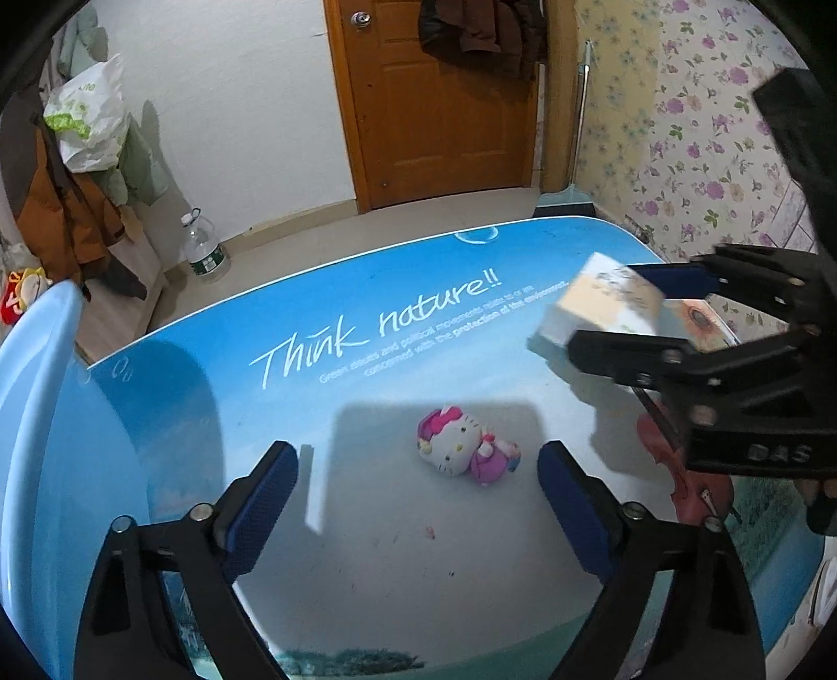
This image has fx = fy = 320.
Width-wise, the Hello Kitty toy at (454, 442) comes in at 2 cm.
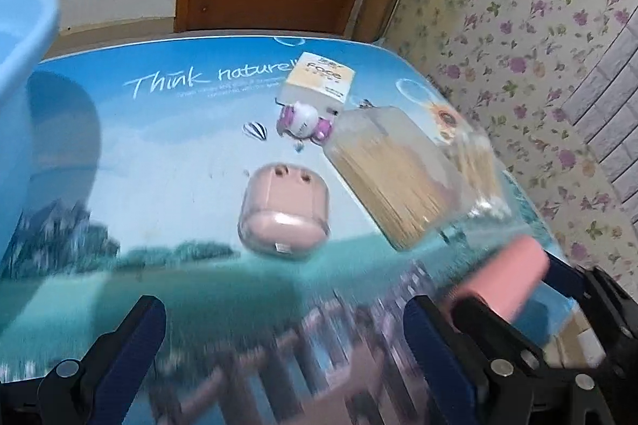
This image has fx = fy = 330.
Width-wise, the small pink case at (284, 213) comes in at 4 cm.
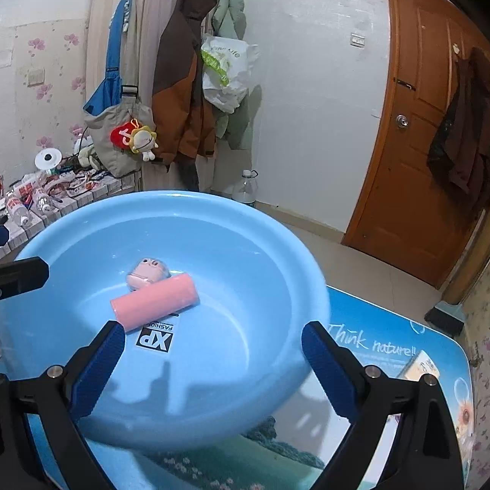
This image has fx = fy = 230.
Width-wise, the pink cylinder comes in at 3 cm.
